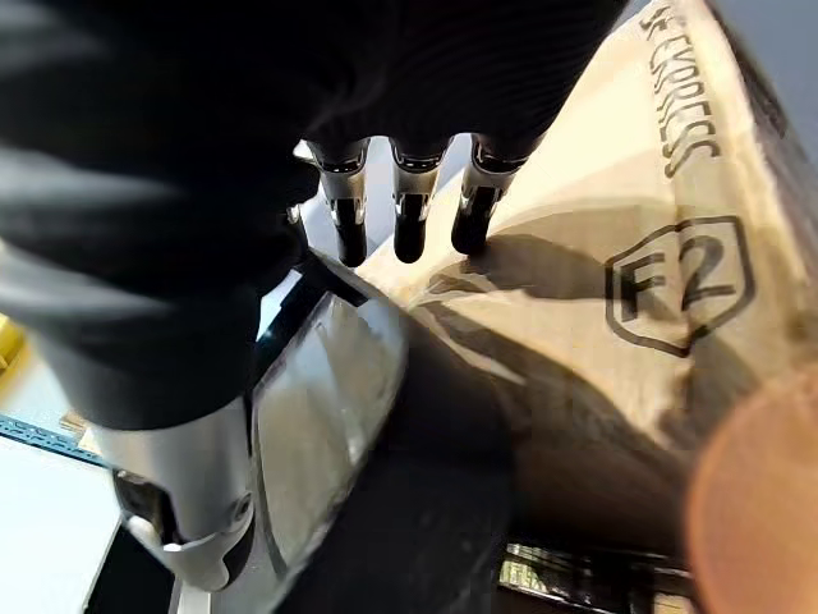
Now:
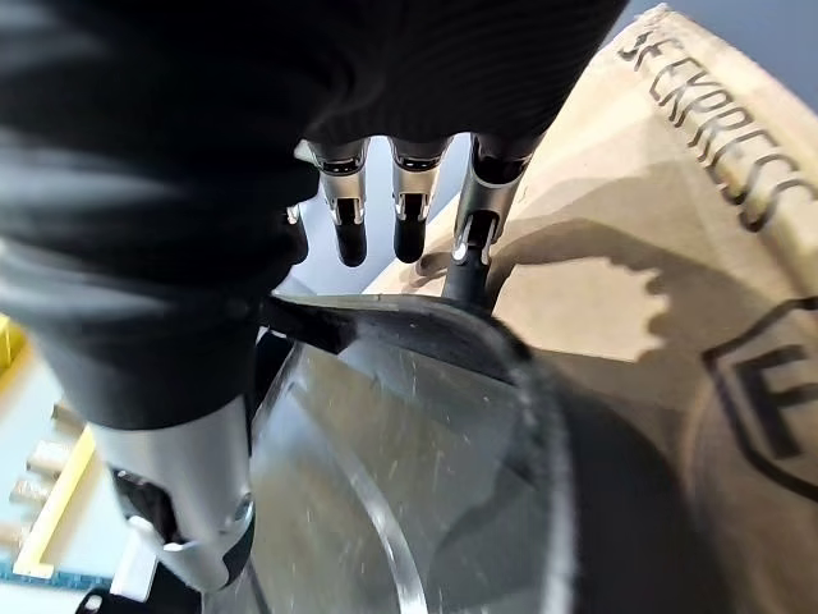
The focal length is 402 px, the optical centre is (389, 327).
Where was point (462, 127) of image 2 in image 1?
on the gripper
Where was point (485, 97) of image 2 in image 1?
on the gripper
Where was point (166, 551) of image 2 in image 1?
on the gripper
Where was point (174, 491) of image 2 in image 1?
on the gripper
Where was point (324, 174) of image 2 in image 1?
on the gripper
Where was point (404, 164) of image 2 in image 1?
on the gripper
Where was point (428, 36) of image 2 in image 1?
on the gripper
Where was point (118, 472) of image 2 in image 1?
on the gripper
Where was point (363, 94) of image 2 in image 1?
on the gripper
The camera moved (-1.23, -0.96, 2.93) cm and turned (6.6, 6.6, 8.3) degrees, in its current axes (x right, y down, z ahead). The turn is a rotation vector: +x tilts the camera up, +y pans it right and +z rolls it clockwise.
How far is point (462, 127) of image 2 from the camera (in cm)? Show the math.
Same point in image 1: it moves with the camera, so can't triangulate
Depth by eye: about 8.3 cm
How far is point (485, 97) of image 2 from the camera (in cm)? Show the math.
Same point in image 1: it moves with the camera, so can't triangulate
Depth by eye: about 7.5 cm
